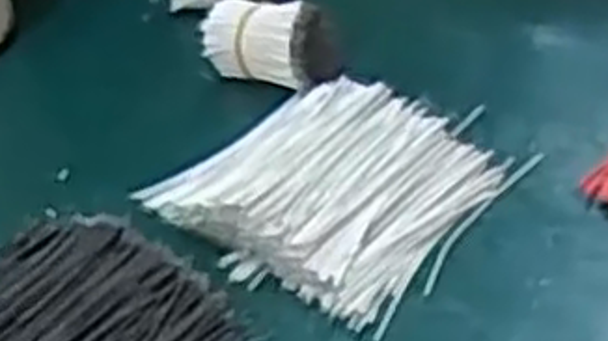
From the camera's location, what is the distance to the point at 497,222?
459mm

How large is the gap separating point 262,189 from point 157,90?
5.19 inches

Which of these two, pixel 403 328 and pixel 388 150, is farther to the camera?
pixel 388 150

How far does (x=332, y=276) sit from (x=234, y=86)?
0.13 meters

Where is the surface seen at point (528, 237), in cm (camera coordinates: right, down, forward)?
(7.9, 2.3, 45.2)

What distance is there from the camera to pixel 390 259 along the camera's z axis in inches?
17.51

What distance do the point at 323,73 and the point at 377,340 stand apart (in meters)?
0.14

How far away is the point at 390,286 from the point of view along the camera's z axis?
1.441 feet

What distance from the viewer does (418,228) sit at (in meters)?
0.45

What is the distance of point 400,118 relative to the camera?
483mm

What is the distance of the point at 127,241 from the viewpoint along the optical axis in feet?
1.48

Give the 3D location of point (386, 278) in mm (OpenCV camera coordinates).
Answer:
(28, 37, 440)

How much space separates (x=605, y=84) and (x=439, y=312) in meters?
0.14

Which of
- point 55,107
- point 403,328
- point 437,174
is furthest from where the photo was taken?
point 55,107

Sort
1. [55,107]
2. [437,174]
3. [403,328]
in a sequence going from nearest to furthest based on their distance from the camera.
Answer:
[403,328] < [437,174] < [55,107]

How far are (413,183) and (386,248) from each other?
30 millimetres

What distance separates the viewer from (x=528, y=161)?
0.48 metres

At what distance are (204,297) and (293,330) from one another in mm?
34

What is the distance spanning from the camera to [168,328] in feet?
1.41

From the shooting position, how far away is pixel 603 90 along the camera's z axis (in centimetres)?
51.2

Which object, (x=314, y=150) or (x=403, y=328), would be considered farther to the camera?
(x=314, y=150)

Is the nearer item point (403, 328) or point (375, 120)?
point (403, 328)

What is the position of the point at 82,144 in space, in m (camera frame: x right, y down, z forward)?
(-0.097, -0.011, 0.574)
